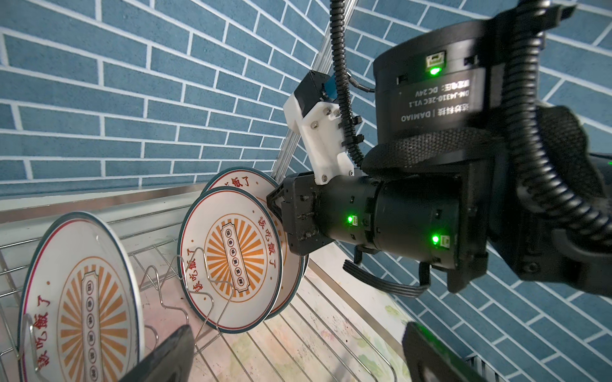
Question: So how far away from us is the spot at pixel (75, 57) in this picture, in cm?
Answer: It's about 30.8 cm away.

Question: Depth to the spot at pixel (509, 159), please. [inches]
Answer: Roughly 3.7 in from the viewpoint.

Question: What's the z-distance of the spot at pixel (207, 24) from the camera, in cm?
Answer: 38.9 cm or so.

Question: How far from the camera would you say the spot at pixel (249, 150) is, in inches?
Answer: It's about 25.3 in away.

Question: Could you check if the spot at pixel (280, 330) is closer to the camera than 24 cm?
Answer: No

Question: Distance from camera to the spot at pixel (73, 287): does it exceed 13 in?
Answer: No

